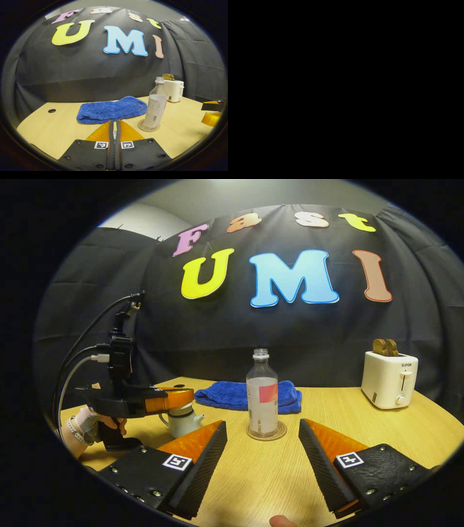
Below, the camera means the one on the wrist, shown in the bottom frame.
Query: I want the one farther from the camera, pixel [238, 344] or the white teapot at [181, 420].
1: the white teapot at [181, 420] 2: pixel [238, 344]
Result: 2
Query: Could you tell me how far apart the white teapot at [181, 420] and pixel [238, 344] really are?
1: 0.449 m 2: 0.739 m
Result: 1
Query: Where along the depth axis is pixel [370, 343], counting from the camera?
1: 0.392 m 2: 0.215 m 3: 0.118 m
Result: 1
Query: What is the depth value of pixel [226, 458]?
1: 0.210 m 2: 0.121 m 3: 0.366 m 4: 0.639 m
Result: 1
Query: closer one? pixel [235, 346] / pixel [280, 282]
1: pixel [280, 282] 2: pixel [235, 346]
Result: 1
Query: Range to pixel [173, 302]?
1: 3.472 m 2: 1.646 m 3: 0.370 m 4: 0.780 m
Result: 4
